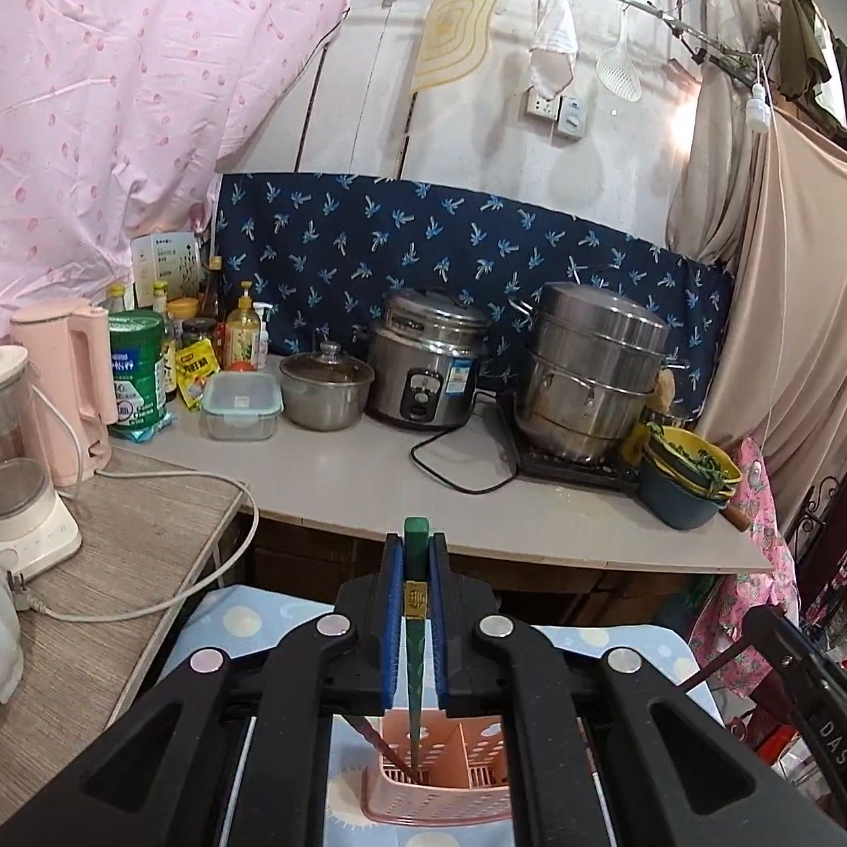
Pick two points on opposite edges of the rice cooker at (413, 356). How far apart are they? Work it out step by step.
Actual size ≈ 22.4 cm
Endpoints: (369, 351), (479, 364)
Apparent size = sqrt((479 - 369)^2 + (364 - 351)^2) = 111 px
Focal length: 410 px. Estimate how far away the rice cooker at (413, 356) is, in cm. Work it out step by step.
Distance from the camera = focal length * actual size / apparent size = 410 * 22.4 / 111 = 82.7 cm
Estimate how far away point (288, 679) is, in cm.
6.2
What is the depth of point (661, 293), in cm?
94.1
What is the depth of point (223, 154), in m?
0.764
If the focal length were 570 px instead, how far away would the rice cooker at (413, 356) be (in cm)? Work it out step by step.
Distance from the camera = focal length * actual size / apparent size = 570 * 22.4 / 111 = 115.0 cm
